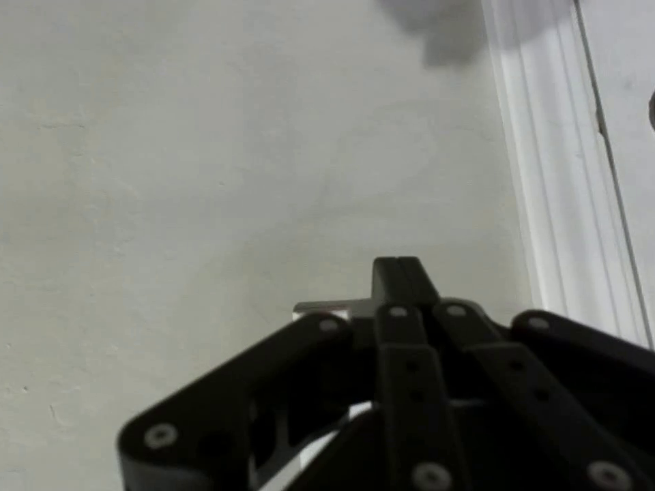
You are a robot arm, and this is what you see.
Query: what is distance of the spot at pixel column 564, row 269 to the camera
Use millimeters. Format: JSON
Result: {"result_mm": 314}
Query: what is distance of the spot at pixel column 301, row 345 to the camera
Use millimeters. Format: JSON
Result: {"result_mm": 113}
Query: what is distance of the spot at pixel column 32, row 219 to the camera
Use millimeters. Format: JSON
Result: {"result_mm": 322}
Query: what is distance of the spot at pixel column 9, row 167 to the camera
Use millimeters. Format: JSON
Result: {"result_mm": 330}
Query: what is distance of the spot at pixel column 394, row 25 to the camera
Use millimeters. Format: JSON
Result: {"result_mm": 363}
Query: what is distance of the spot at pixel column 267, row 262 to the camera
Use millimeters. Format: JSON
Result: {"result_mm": 320}
